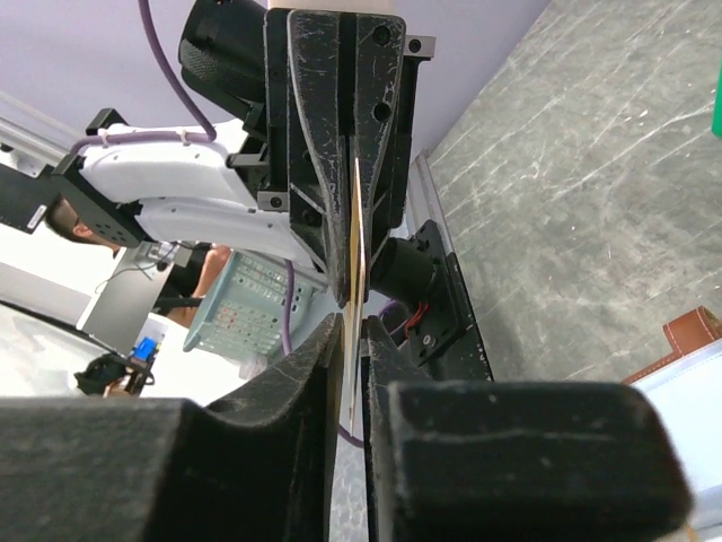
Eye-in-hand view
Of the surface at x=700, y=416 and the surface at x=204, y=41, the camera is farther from the surface at x=204, y=41.
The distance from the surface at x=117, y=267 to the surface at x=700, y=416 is 0.989 m.
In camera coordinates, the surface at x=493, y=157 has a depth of 0.516 m.
